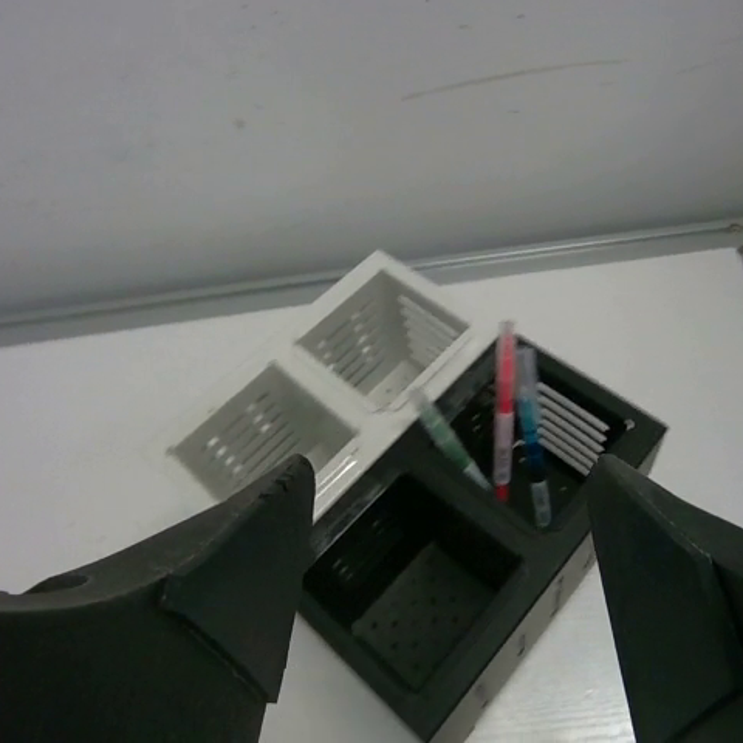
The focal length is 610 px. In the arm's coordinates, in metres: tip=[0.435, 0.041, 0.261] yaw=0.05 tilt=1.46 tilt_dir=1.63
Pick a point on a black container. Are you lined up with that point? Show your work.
Black container: at (435, 584)
Going straight down, the gripper lands at: (483, 620)
Error right in the picture ≈ -0.035 m
Error up in the picture ≈ 0.048 m
Picture right, in the arm's axes = (cos(yaw), sin(yaw)) = (cos(0.05), sin(0.05)) = (0.999, 0.050)
Picture up, in the arm's axes = (-sin(yaw), cos(yaw)) = (-0.050, 0.999)
Move = error right * picture right + error up * picture up = -0.035 * (0.999, 0.050) + 0.048 * (-0.050, 0.999) = (-0.037, 0.046) m
New position = tip + move = (0.435, 0.041) + (-0.037, 0.046) = (0.398, 0.087) m
Length of the move = sqrt((-0.037)^2 + 0.046^2) = 0.059 m
Lined up (within 0.02 m)? 0.059 >= 0.02, so no
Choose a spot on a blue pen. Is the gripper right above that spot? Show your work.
Blue pen: at (528, 356)
Going straight down, the gripper lands at: (483, 620)
Error right in the picture ≈ 0.029 m
Error up in the picture ≈ 0.136 m
Picture right, in the arm's axes = (cos(yaw), sin(yaw)) = (cos(0.05), sin(0.05)) = (0.999, 0.050)
Picture up, in the arm's axes = (-sin(yaw), cos(yaw)) = (-0.050, 0.999)
Move = error right * picture right + error up * picture up = 0.029 * (0.999, 0.050) + 0.136 * (-0.050, 0.999) = (0.022, 0.137) m
New position = tip + move = (0.435, 0.041) + (0.022, 0.137) = (0.457, 0.178) m
Length of the move = sqrt(0.022^2 + 0.137^2) = 0.139 m
Lined up (within 0.02 m)? 0.139 >= 0.02, so no
